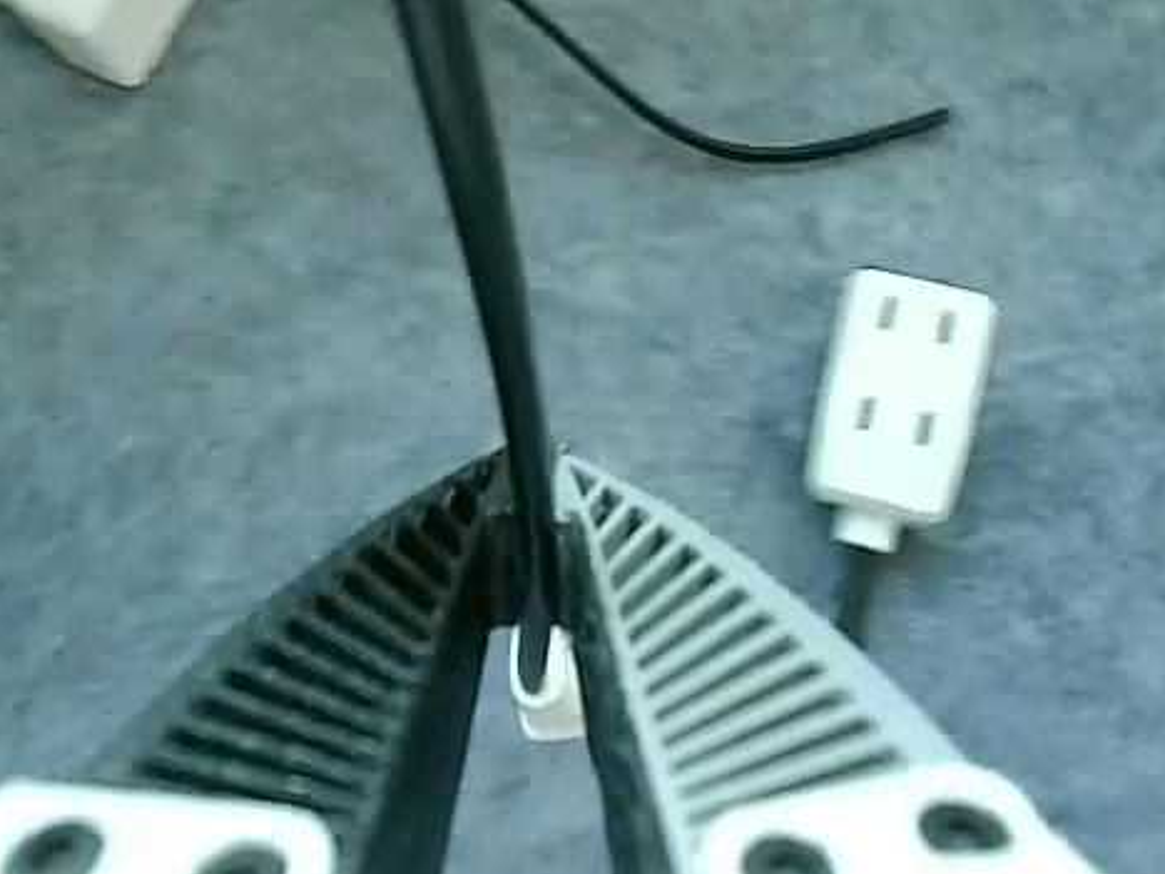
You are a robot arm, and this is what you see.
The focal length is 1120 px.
Along its longest axis, how long is the white outlet socket? Answer in centimetres. Tell me briefly.
Answer: Around 5.7 centimetres, longest side.
Does the width of the white outlet socket exceed 1.6 centimetres?
Answer: yes
